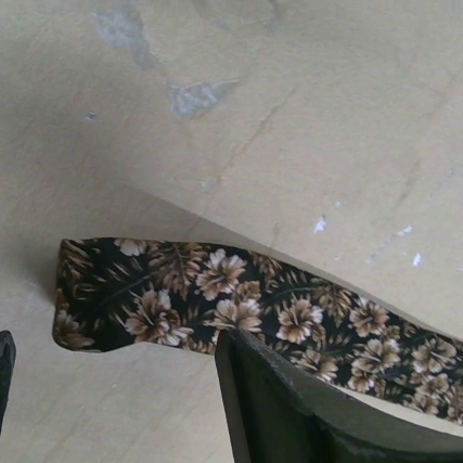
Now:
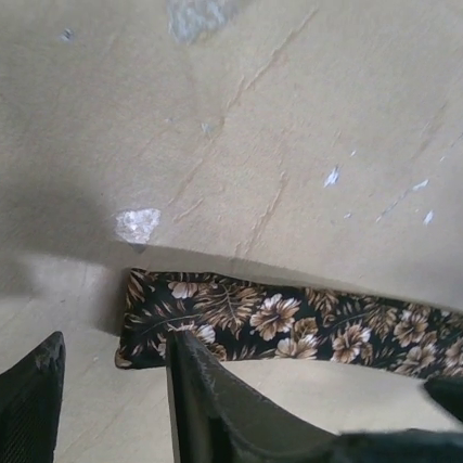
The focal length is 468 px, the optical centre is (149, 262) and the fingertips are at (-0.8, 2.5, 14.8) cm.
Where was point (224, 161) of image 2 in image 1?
[222, 212]
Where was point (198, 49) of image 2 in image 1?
[196, 123]
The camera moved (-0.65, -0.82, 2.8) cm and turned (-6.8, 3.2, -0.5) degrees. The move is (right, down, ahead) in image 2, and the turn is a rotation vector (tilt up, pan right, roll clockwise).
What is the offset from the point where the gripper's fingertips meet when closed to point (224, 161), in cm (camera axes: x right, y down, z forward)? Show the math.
Same point in image 1: (222, 212)
Lens distortion: small
With the camera's turn undone = (222, 212) rotated by (6.8, -3.2, 0.5) degrees = (197, 156)
Parallax in x = 197 - 224 = -27 px
Pixels from centre = 197 - 149 = 48 px
Depth = (focal length · move right - pixels from centre · move ahead) / parallax = (468 · (-0.65) - 48 · 2.8) / (-27) = (-304.2 - 134.4) / (-27) = -438.6 / (-27) = 16.2 cm
Right of the camera = (x - centre x) · depth / focal length = (224 - 149) · 16.2 / 468 = 2.6 cm
Down from the camera = (y - centre y) · depth / focal length = (161 - 262) · 16.2 / 468 = -3.5 cm
From the fingertips = (right, down, depth) - fingertips = (2.6, -3.5, 16.2) - (-0.8, 2.5, 14.8) = (3.4, -6.0, 1.4) cm
Between the fingers? no
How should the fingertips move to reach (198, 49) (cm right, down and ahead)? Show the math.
Same point in image 1: (196, 123)
Lens distortion: small
With the camera's turn undone = (196, 123) rotated by (6.8, -3.2, 0.5) degrees = (173, 61)
Parallax in x = 173 - 198 = -25 px
Pixels from centre = 173 - 149 = 24 px
Depth = (focal length · move right - pixels from centre · move ahead) / parallax = (468 · (-0.65) - 24 · 2.8) / (-25) = (-304.2 - 67.2) / (-25) = -371.4 / (-25) = 14.9 cm
Right of the camera = (x - centre x) · depth / focal length = (198 - 149) · 14.9 / 468 = 1.6 cm
Down from the camera = (y - centre y) · depth / focal length = (49 - 262) · 14.9 / 468 = -6.8 cm
From the fingertips = (right, down, depth) - fingertips = (1.6, -6.8, 14.9) - (-0.8, 2.5, 14.8) = (2.4, -9.3, 0.1) cm
Between the fingers? no
